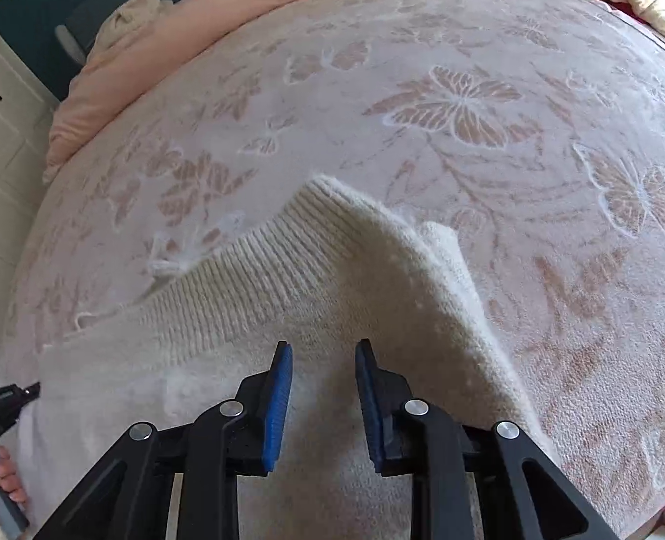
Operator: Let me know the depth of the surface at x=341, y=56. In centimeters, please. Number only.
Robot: 32.3
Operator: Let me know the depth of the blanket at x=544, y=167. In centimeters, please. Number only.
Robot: 16.9
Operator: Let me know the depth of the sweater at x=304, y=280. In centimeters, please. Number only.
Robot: 15.9
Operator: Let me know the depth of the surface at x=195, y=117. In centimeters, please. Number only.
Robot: 37.1
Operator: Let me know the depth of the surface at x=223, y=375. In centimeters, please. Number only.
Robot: 15.1
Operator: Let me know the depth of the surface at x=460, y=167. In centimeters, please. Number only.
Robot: 19.0
